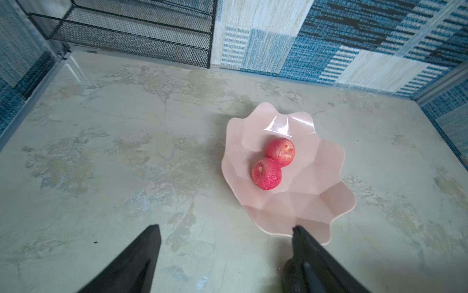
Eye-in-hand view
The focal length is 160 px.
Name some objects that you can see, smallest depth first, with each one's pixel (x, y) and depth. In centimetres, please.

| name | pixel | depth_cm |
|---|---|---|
| red apple | [266, 173] | 29.1 |
| red apple | [282, 150] | 31.7 |
| pink scalloped bowl | [311, 193] | 32.4 |

